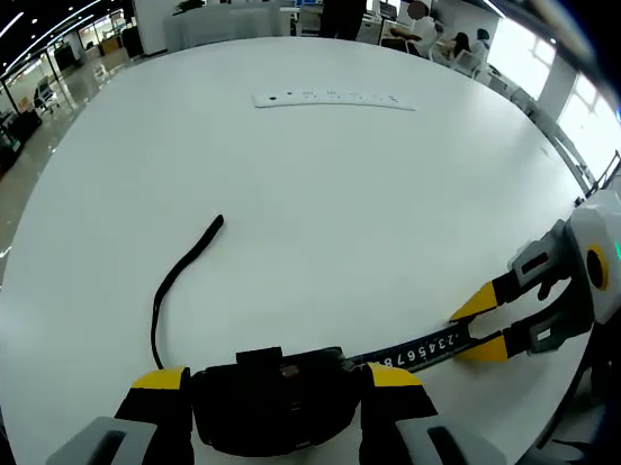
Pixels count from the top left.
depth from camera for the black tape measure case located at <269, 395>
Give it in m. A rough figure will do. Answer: Roughly 0.07 metres
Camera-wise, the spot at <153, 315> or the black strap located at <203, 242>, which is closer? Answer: The spot at <153, 315>
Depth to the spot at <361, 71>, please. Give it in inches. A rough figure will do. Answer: Roughly 19 inches
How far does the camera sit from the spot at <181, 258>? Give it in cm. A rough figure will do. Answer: Roughly 18 centimetres
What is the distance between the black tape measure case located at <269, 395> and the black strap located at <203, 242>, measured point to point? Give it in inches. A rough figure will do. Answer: Roughly 6 inches
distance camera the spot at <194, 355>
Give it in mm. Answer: Roughly 146 millimetres
